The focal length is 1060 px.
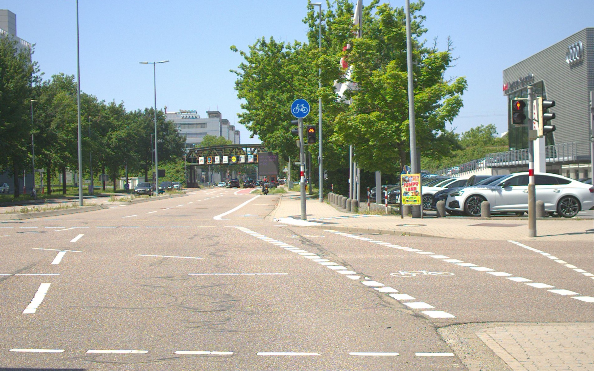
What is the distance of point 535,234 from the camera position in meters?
23.8

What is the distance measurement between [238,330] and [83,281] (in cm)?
488

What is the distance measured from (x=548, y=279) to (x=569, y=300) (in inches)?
89.8

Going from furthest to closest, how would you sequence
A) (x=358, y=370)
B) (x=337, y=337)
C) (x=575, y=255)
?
(x=575, y=255) > (x=337, y=337) > (x=358, y=370)

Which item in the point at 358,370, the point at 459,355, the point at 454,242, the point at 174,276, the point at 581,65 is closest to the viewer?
the point at 358,370

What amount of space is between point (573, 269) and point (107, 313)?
24.6 feet

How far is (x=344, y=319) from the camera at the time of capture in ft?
34.6

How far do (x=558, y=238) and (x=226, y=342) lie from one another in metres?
14.9

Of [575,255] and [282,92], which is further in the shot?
[282,92]

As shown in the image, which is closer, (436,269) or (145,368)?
(145,368)

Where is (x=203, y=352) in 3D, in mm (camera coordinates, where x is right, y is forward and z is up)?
(-747, 8678, -1393)

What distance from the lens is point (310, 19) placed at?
216 feet

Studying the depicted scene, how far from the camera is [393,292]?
12808 millimetres

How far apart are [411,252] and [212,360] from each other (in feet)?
34.9

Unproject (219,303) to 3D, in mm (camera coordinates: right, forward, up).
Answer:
(-837, 11720, -1340)

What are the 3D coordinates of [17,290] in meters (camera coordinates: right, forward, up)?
(-3.42, 13.05, -1.33)

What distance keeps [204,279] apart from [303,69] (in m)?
50.7

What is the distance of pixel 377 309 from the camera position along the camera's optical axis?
37.1ft

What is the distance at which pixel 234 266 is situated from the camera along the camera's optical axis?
53.2 ft

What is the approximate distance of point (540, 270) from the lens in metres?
15.3

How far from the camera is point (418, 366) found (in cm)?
815

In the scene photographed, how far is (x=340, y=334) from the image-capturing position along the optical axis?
9581mm
